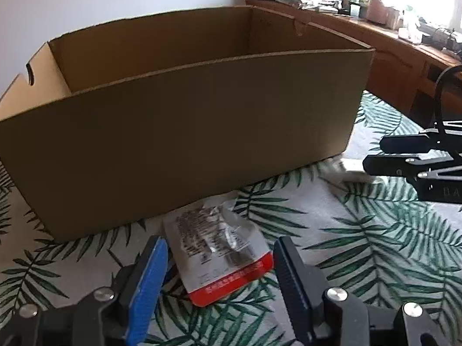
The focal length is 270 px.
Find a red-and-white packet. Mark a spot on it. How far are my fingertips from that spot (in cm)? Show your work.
Where the fingertips would meet: pixel (220, 244), depth ≈ 13.1 cm
Red-and-white packet: pixel (219, 249), depth ≈ 17.6 cm
Ahead = object depth − fingertip depth = 17.6 − 13.1 = 4.5 cm
Right of the fingertips ≈ -0.1 cm
Down from the fingertips ≈ 1.6 cm
Distance = √(ahead² + right² + down²) = √(4.5² + (-0.1)² + 1.6²) = 4.8 cm
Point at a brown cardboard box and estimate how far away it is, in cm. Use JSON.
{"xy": [137, 118], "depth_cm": 14.8}
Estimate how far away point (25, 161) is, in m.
0.13
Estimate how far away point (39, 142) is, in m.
0.13
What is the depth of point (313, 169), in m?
0.26
